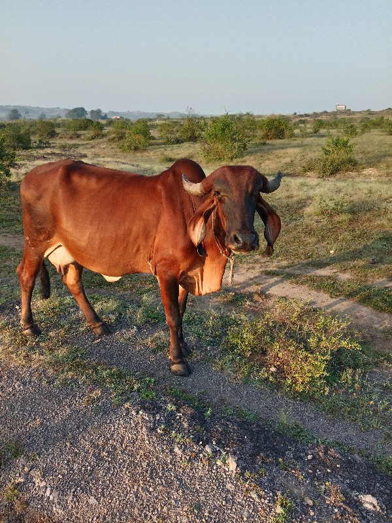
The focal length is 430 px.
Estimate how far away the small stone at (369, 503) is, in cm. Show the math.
Opposite edges: (359, 495), (379, 509)
Physical span: about 18.4 cm
Apparent span = sqrt((379 - 359)^2 + (509 - 495)^2) = 24 px
Depth = focal length * physical span / apparent span = 430 * 18.4 / 24 = 329.7 cm
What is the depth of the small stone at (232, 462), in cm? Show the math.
Opposite edges: (232, 455), (232, 471)
Physical span: about 13.0 cm
Apparent span = 471 - 455 = 16 px
Depth = focal length * physical span / apparent span = 430 * 13.0 / 16 = 349.4 cm
